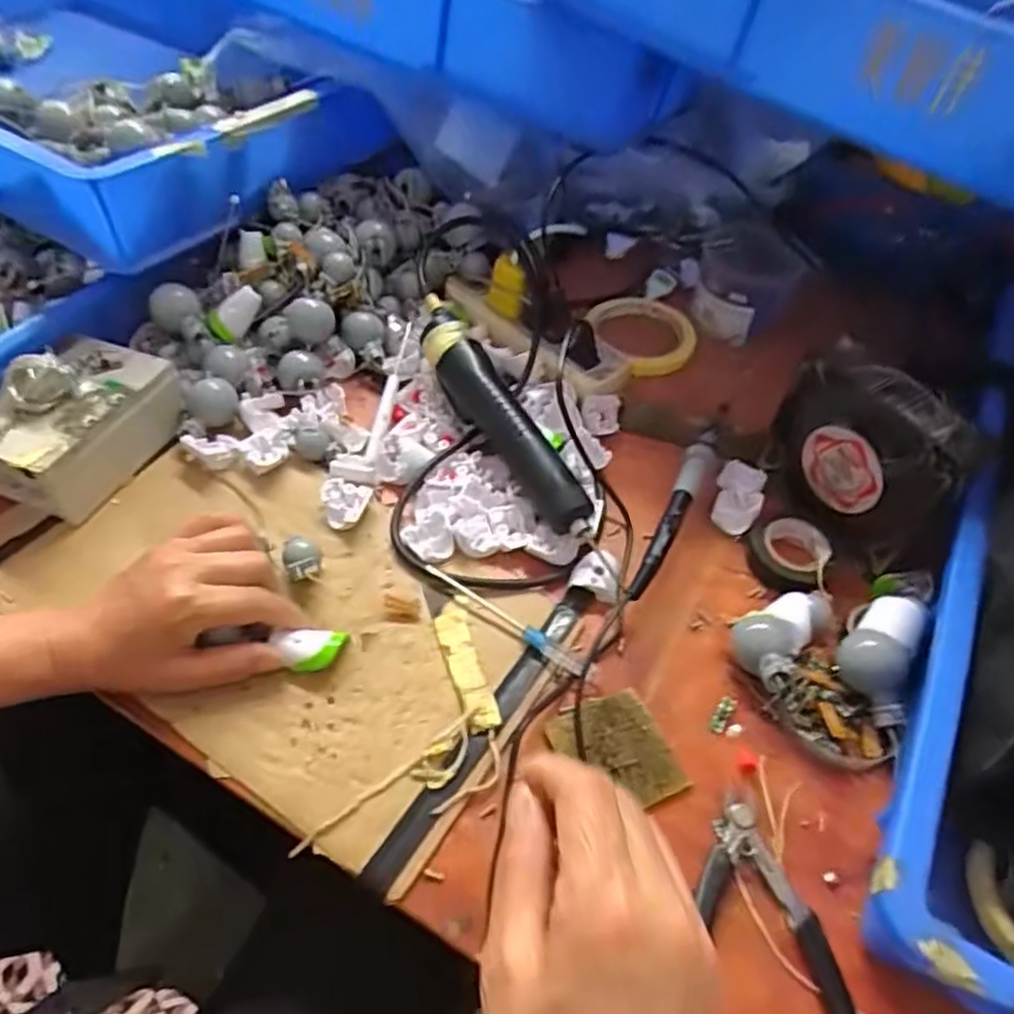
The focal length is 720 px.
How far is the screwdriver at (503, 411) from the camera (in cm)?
53.2
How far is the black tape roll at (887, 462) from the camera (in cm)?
48.3
